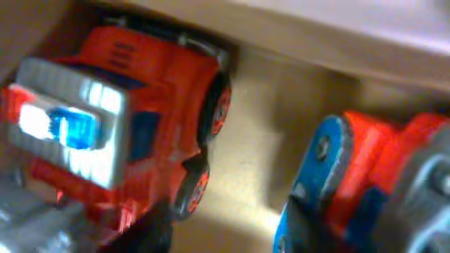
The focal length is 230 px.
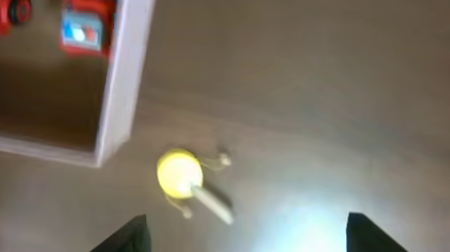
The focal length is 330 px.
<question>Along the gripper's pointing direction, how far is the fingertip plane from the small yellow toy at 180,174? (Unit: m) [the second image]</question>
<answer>Roughly 0.24 m.</answer>
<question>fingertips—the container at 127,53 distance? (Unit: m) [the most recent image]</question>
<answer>0.23 m away.</answer>
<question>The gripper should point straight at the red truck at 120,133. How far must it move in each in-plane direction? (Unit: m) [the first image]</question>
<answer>0.03 m to the left and 0.04 m up.</answer>
